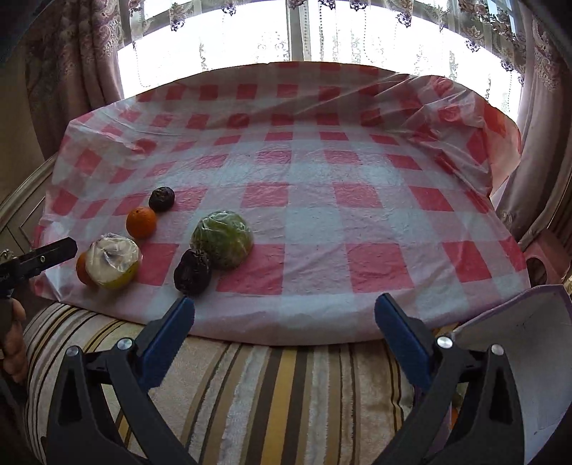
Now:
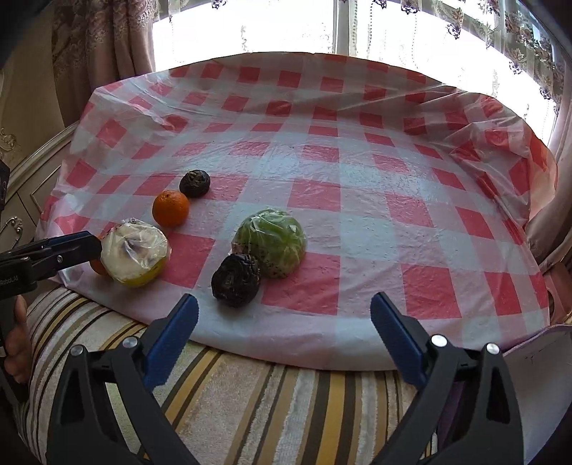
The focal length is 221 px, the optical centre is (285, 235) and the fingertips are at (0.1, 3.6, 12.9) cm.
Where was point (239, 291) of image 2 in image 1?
[193, 279]
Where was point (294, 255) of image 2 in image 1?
[240, 247]
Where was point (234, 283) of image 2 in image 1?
[189, 274]
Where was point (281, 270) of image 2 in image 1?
[231, 261]
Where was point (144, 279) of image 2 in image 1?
[121, 281]
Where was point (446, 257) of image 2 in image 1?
[396, 233]
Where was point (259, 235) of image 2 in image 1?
[208, 232]
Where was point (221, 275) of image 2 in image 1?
[179, 269]
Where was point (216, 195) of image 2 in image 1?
[180, 207]
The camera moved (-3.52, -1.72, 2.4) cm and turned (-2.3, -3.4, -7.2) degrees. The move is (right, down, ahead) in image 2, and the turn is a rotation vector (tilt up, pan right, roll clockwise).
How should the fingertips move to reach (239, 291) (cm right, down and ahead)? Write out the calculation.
Same point in image 1: (193, 279)
Lens distortion: too large to triangulate
Depth by eye ≈ 14.0 cm
Right of the camera = (x - centre x) · depth / focal length = (239 - 285) · 14.0 / 221 = -2.9 cm
Down from the camera = (y - centre y) · depth / focal length = (291 - 235) · 14.0 / 221 = 3.5 cm
Offset = (right, down, depth) - fingertips = (-2.9, 3.5, 14.0) - (0.1, 3.6, 12.9) = (-3.0, -0.1, 1.1) cm
Between the fingers? maybe
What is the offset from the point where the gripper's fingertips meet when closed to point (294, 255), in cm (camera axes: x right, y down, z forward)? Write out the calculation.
Same point in image 1: (240, 247)
Lens distortion: small
Without the rotation = (240, 247) rotated by (2.3, 3.4, 7.2) degrees = (253, 233)
Shift in x = 253 - 294 = -41 px
Pixels from centre = 253 - 285 = -32 px
Depth = (focal length · move right - pixels from centre · move ahead) / shift = (221 · (-3.52) - (-32) · 2.4) / (-41) = (-777.92 - (-76.8)) / (-41) = -701.12 / (-41) = 17.1 cm
Right of the camera = (x - centre x) · depth / focal length = (294 - 285) · 17.1 / 221 = 0.7 cm
Down from the camera = (y - centre y) · depth / focal length = (255 - 235) · 17.1 / 221 = 1.5 cm
Offset = (right, down, depth) - fingertips = (0.7, 1.5, 17.1) - (0.1, 3.6, 12.9) = (0.6, -2.1, 4.2) cm
Between the fingers? no
